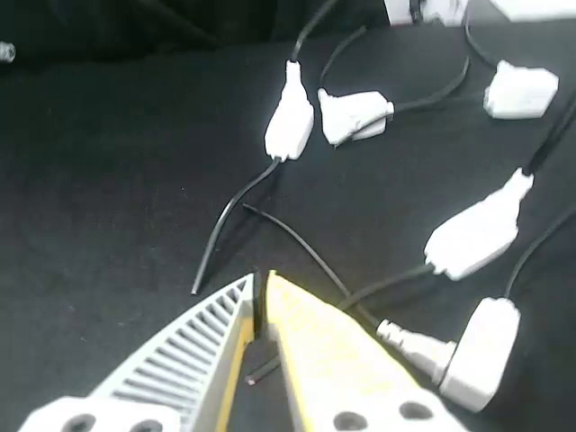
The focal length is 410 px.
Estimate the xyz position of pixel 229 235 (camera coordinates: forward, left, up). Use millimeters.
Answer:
(280, 33, -16)

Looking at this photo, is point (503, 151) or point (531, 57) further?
point (531, 57)

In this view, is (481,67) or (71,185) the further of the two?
(481,67)

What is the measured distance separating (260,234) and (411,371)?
12.4cm

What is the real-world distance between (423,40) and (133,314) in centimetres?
36.1

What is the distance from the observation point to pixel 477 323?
209 millimetres

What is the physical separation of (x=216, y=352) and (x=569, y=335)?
0.735 ft

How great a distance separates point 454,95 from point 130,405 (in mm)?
358

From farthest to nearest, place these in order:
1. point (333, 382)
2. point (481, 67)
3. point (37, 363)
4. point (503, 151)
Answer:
point (481, 67), point (503, 151), point (37, 363), point (333, 382)

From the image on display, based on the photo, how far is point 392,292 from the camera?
249 millimetres

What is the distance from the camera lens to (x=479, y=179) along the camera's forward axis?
0.30m

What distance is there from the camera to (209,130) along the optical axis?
1.130 ft

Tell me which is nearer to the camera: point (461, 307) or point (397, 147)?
point (461, 307)

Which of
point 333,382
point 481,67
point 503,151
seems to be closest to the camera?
point 333,382

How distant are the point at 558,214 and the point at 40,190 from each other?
0.37 m

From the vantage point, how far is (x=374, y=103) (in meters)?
0.32

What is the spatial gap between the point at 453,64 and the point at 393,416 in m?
0.38

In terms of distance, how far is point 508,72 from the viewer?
13.04 inches

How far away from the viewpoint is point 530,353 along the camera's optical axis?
22.3 cm

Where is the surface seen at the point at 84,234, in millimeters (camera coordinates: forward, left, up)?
(289, 136, -16)

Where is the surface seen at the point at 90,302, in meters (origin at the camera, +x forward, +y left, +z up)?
(0.257, 0.118, -0.057)

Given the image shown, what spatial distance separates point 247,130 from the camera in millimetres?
342

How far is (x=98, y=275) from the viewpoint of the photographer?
0.881 feet
